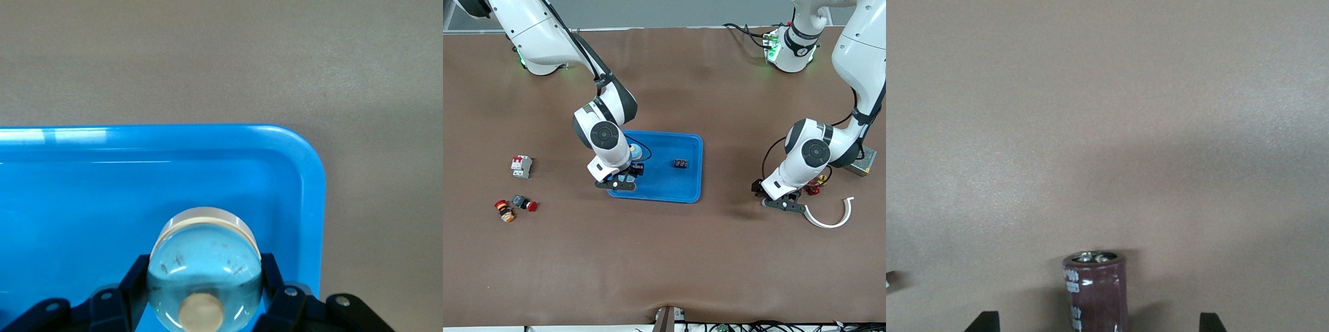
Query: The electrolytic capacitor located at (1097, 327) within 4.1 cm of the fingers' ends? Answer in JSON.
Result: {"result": true}
